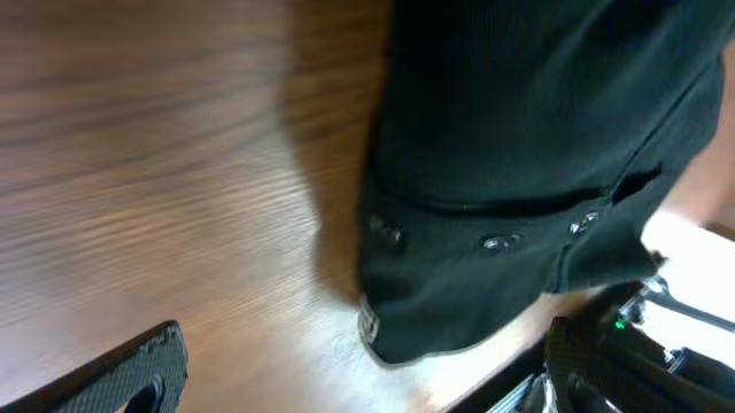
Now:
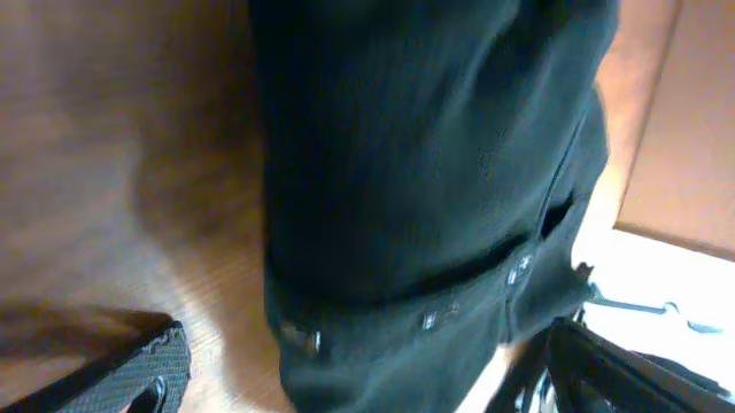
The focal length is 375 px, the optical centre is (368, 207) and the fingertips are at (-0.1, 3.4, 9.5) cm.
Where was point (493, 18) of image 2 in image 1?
out of view
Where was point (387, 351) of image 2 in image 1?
[449, 260]
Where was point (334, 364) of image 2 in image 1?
[406, 257]
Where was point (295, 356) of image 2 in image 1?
[376, 245]
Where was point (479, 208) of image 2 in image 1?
[556, 155]
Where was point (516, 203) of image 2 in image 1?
[592, 160]
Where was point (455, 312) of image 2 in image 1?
[514, 243]
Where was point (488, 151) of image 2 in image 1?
[575, 104]
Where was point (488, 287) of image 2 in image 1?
[549, 229]
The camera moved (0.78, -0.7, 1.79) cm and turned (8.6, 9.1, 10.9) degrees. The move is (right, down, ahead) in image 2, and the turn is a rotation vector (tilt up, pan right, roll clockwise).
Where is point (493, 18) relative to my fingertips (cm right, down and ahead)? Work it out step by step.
Match in image 1: out of view, so can't triangulate
Depth: about 8.3 cm
Right of the camera = (x - centre x) * depth / focal length = (493 - 368) * 8.3 / 375 = 2.8 cm
Down from the camera = (y - centre y) * depth / focal length = (18 - 207) * 8.3 / 375 = -4.2 cm
From the fingertips = (right, down, depth) - fingertips = (2.8, -4.2, 8.3) - (-0.1, 3.4, 9.5) = (2.9, -7.6, -1.2) cm
Between the fingers? no
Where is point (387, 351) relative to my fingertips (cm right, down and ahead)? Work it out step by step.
Match in image 1: (449, 260)
Lens distortion: small
Corrected for the turn = (449, 260) rotated by (-8.6, -9.1, -10.9) degrees = (404, 306)
Shift in y = 306 - 351 = -45 px
Pixels from centre = 306 - 207 = 99 px
Depth = (focal length * move down - pixels from centre * move ahead) / shift = (375 * (-0.7) - 99 * 1.79) / (-45) = (-262.5 - 177.21) / (-45) = -439.71 / (-45) = 9.8 cm
Right of the camera = (x - centre x) * depth / focal length = (387 - 368) * 9.8 / 375 = 0.5 cm
Down from the camera = (y - centre y) * depth / focal length = (351 - 207) * 9.8 / 375 = 3.8 cm
From the fingertips = (right, down, depth) - fingertips = (0.5, 3.8, 9.8) - (-0.1, 3.4, 9.5) = (0.6, 0.4, 0.3) cm
Between the fingers? yes
